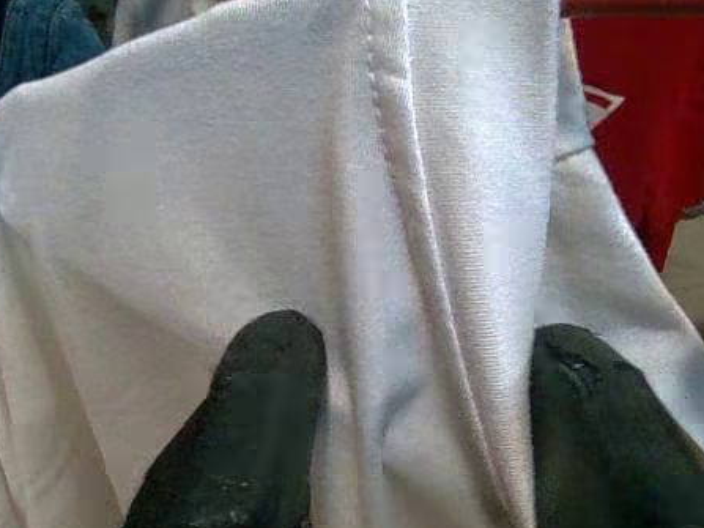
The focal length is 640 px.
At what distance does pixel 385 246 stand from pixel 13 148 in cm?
8.6

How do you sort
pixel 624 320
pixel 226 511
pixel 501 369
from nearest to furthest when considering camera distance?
pixel 226 511 < pixel 501 369 < pixel 624 320

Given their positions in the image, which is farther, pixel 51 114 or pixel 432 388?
pixel 51 114

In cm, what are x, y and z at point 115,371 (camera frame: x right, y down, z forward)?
(-5.2, 2.4, 14.2)

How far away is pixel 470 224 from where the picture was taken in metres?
0.09

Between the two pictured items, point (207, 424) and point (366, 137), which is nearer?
point (207, 424)

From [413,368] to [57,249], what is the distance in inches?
3.21

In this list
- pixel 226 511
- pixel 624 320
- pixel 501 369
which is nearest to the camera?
pixel 226 511

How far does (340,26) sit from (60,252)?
0.08m

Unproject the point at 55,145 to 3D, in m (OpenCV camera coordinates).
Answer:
(-0.058, -0.023, 0.128)

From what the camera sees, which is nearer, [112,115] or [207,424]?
[207,424]

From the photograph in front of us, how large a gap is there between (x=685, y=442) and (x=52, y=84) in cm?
12.6

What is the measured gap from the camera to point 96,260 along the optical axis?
0.13 meters

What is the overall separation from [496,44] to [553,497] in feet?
0.19

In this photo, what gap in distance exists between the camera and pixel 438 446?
0.309ft

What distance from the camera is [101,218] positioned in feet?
0.41

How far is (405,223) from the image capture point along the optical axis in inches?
3.62

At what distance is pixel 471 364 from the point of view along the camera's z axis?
8.7 centimetres

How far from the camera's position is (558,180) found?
101mm

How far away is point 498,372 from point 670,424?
22mm

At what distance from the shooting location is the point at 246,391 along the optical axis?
7.5cm

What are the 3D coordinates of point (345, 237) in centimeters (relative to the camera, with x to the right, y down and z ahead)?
(-0.1, -0.4, 9.5)

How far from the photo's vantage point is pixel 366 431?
0.309 ft
